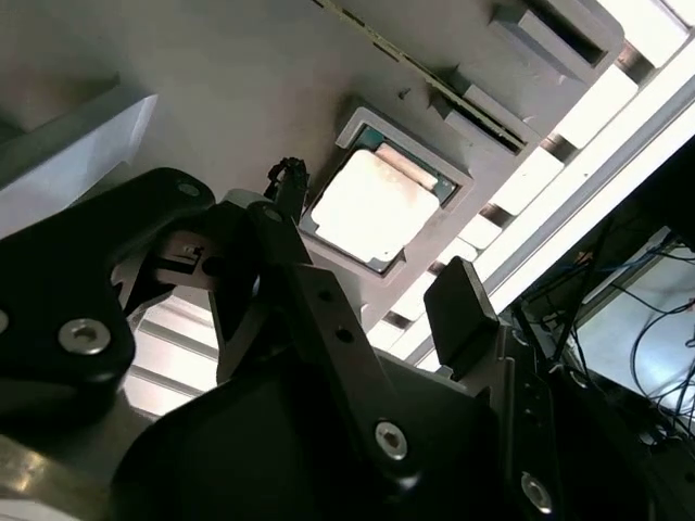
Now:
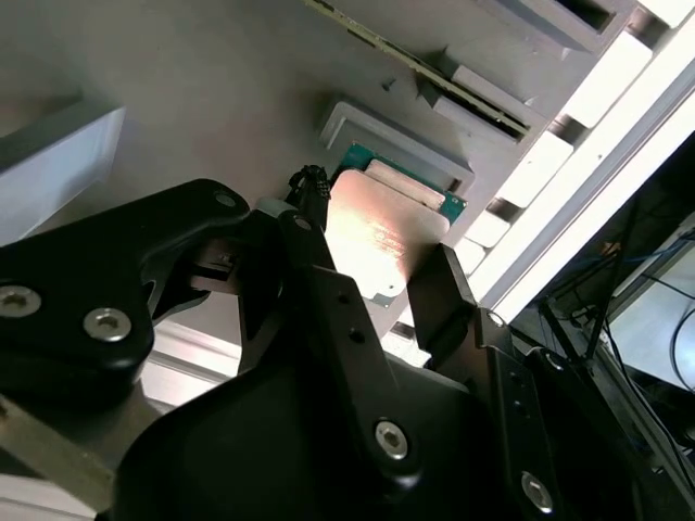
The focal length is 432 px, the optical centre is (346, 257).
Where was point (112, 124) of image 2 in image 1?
[143, 110]
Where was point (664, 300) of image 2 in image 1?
[629, 309]
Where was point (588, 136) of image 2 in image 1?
[577, 155]
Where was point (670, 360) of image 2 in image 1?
[630, 367]
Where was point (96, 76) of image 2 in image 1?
[132, 63]
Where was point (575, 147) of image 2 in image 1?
[565, 164]
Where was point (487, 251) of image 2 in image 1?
[478, 252]
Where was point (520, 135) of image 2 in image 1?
[518, 149]
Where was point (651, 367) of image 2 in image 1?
[612, 373]
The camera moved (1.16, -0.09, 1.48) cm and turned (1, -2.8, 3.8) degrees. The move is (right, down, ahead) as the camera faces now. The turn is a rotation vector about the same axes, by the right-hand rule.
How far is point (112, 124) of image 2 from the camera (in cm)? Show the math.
Same point in image 1: (143, 110)
Lens distortion: small
With the camera's turn undone = (143, 110) rotated by (-1, 2.8, -3.8) degrees = (161, 134)
Shift in x = 161 − 112 = 49 px
Pixels from centre = 161 − 346 = -185 px
Depth = (focal length × move right − pixels from centre × move ahead) ÷ shift = (432 × 1.16 − (-185) × 1.48) ÷ 49 = (501.12 − (-273.8)) ÷ 49 = 774.92 ÷ 49 = 15.8 cm
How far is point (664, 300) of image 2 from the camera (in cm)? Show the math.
Same point in image 1: (629, 309)
Lens distortion: small
With the camera's turn undone = (629, 309) rotated by (-1, 2.8, -3.8) degrees = (664, 298)
Shift in y = 298 − 300 = -2 px, too small to triangulate
Estimated depth ≈ 111.4 cm
